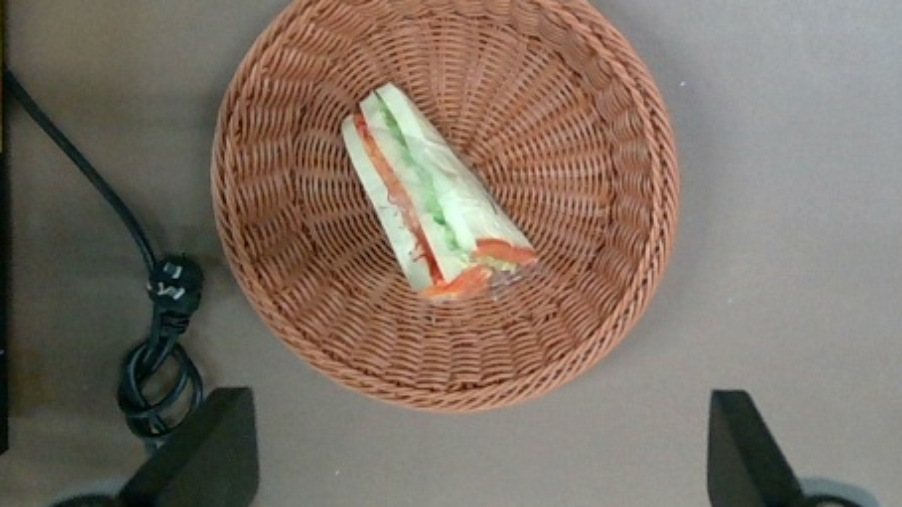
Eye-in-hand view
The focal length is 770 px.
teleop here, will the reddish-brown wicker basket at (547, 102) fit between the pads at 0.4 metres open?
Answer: yes
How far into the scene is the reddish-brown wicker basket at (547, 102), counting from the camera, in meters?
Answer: Close to 0.51 metres.
